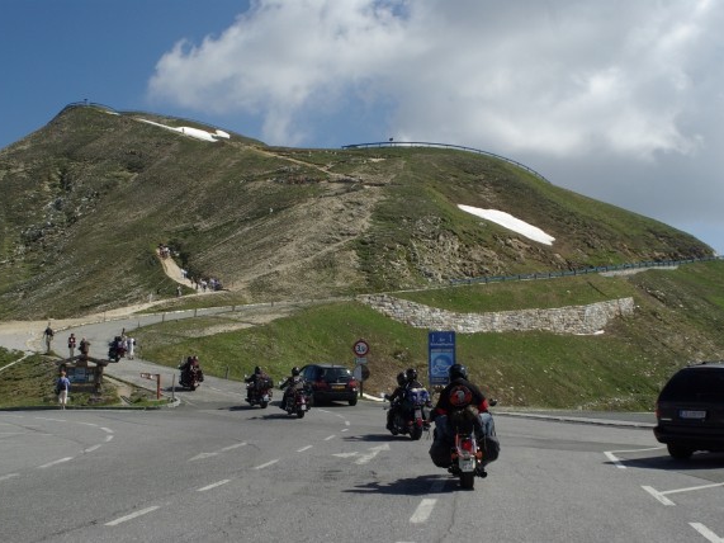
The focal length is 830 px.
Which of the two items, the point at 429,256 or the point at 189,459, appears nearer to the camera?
the point at 189,459

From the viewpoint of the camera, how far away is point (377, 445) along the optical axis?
1793cm

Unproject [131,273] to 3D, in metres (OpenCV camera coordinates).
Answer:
(-21.40, 0.18, 76.82)

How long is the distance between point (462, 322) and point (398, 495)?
4544 centimetres

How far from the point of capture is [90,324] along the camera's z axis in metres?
54.2

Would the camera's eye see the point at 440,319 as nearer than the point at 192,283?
Yes

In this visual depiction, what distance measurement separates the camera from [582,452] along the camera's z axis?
56.1 ft

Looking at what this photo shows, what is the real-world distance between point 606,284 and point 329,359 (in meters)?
32.6

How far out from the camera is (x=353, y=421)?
25.3 m

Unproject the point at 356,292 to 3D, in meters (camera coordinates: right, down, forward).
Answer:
(-0.37, 1.52, 60.59)

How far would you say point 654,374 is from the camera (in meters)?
53.6

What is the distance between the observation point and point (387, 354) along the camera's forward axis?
47.9 meters

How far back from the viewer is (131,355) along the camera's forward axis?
141 ft

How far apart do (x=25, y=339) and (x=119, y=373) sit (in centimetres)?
1368

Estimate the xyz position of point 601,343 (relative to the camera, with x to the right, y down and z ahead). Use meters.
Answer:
(16.69, 4.99, 58.19)

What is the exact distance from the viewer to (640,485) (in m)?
12.2

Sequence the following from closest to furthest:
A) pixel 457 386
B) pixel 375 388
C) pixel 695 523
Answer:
pixel 695 523 → pixel 457 386 → pixel 375 388

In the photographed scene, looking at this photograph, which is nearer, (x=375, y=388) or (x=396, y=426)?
(x=396, y=426)

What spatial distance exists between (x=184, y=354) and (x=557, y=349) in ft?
82.6

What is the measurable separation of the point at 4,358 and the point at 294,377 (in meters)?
20.6

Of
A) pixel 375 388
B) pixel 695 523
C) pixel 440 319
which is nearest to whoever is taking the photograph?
pixel 695 523

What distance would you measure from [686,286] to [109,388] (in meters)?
60.0

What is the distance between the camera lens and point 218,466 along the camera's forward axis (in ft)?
45.7
